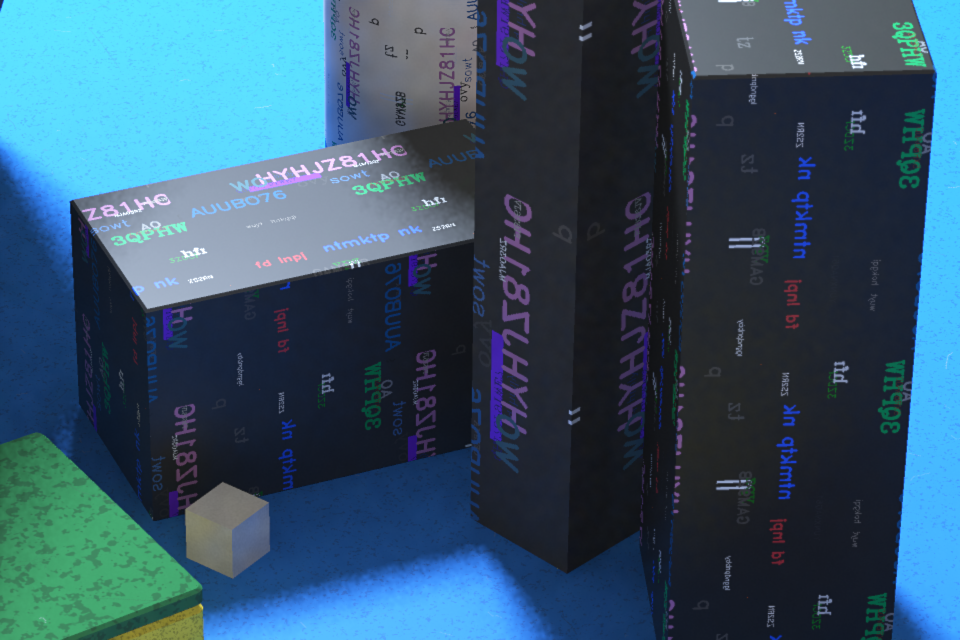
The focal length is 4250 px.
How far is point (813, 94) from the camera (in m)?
1.094
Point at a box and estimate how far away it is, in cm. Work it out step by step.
Location: (280, 317)
Edges: (77, 367), (473, 286)
Size in pixels = √((473 − 77)² + (367 − 286)²) = 404 px
Actual size ≈ 12.9 cm
Depth = focal length × actual size / size in pixels = 4250 × 12.9 / 404 = 135.7 cm
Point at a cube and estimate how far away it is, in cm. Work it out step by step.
Location: (227, 530)
Edges: (185, 511), (269, 548)
Size in pixels = √((269 − 185)² + (548 − 511)²) = 92 px
Actual size ≈ 2.8 cm
Depth = focal length × actual size / size in pixels = 4250 × 2.8 / 92 = 129.3 cm
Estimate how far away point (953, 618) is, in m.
1.227
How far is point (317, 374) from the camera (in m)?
1.259
